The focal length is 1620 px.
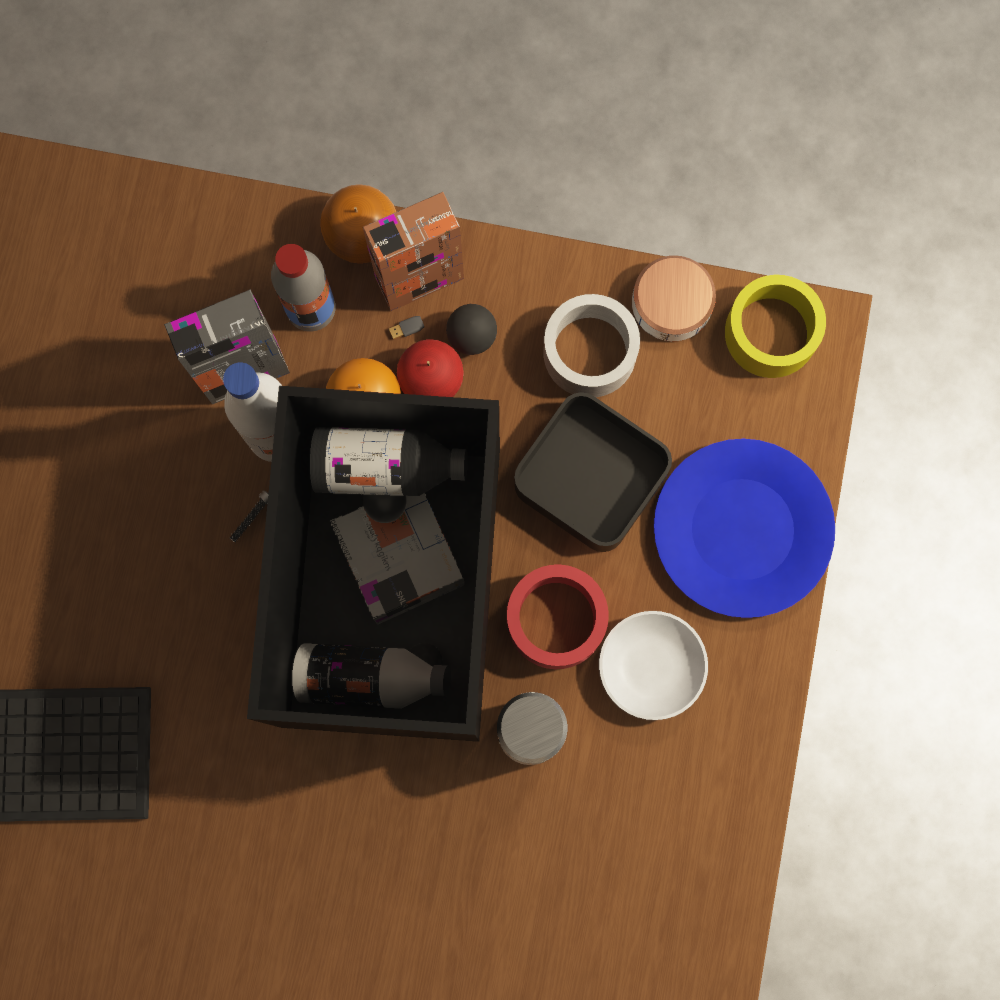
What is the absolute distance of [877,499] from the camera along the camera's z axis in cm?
239.6

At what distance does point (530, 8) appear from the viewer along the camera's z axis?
2535 millimetres

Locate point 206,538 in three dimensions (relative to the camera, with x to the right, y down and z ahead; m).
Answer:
(-0.302, 0.040, 1.661)

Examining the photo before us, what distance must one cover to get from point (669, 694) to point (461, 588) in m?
0.236

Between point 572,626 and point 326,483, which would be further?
point 572,626

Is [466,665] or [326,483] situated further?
[466,665]

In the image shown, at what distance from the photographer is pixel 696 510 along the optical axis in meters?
1.661

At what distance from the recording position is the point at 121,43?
252.7cm

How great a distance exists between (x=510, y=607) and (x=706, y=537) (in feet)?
0.721

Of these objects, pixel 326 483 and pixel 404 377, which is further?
pixel 404 377

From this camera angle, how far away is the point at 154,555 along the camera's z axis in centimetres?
165.8

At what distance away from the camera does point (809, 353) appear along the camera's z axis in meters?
1.644

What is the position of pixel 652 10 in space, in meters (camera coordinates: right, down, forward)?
(0.239, -0.768, 2.533)

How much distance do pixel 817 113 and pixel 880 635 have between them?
81.2cm

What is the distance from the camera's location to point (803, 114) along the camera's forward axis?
2.502m

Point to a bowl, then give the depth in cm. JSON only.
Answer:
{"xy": [653, 665], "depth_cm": 163.3}

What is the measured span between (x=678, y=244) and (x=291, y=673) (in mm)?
1132

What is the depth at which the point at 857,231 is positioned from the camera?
97.21 inches

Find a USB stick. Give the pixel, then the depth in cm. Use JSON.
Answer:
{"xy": [407, 327], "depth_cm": 169.2}
